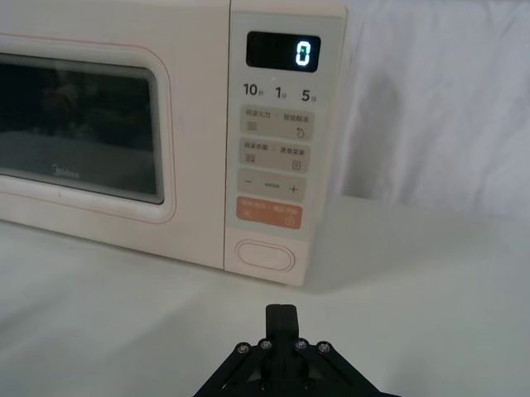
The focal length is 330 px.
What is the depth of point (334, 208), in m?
0.504
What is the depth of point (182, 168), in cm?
29.2
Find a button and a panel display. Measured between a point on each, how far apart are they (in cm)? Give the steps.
Button: pixel (258, 254), depth ≈ 31.0 cm
Panel display: pixel (282, 51), depth ≈ 22.9 cm
Offset in the image plane ≈ 15.7 cm
Depth offset = 31.0 - 22.9 = 8.1 cm
Distance = √(offset in the image plane² + depth offset²) = √(15.7² + 8.1²) = 17.7 cm
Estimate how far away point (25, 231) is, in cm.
38.3
